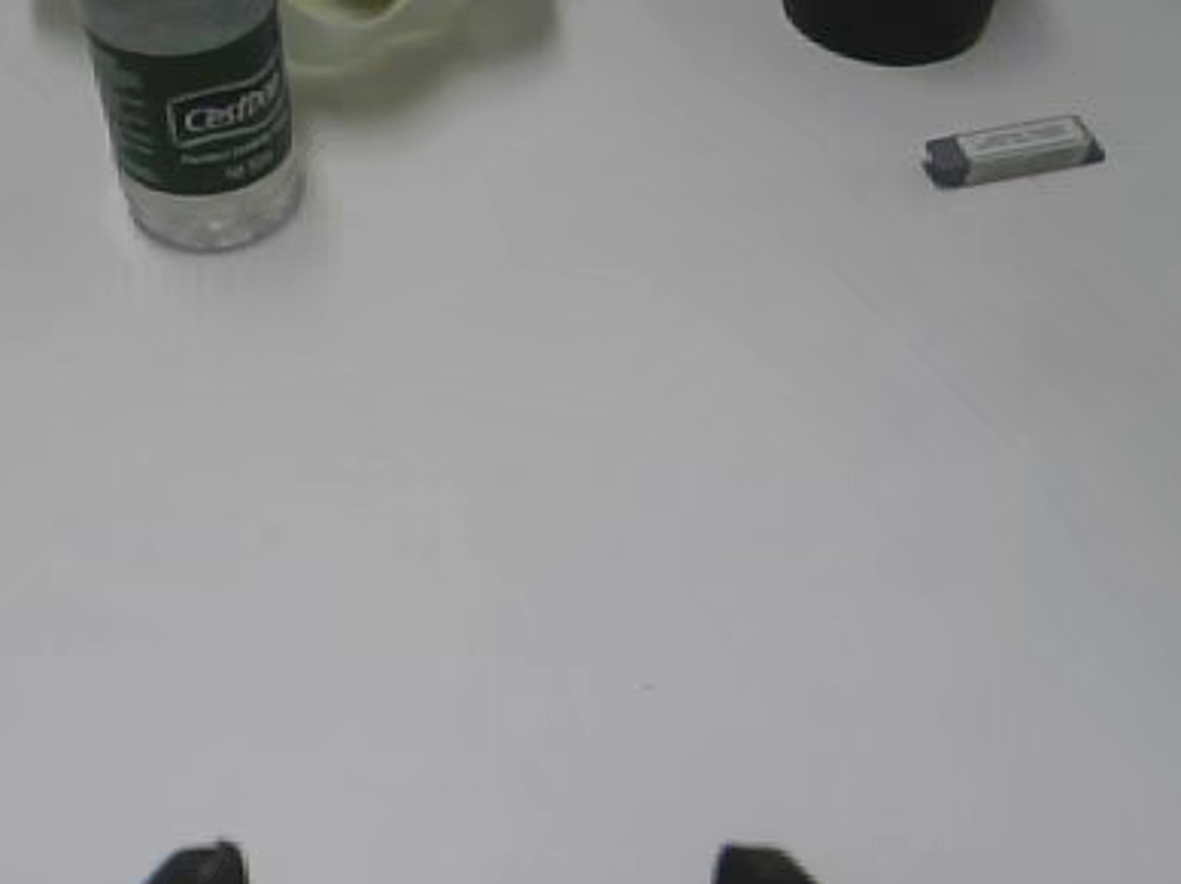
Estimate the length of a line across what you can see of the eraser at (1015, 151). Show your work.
True size ≈ 6.0 cm
Opposite edges: (923, 168), (1094, 137)
Size in the image = √((1094 − 923)² + (168 − 137)²) = 174 px
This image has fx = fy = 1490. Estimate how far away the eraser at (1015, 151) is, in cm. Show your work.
Distance = focal length × true size / size in the image = 1490 × 6.0 / 174 = 51.4 cm
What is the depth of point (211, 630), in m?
0.405
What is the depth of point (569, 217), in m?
0.502
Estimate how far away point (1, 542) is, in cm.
42.3
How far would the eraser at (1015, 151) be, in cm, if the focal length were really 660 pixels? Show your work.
Distance = focal length × true size / size in the image = 660 × 6.0 / 174 = 22.8 cm
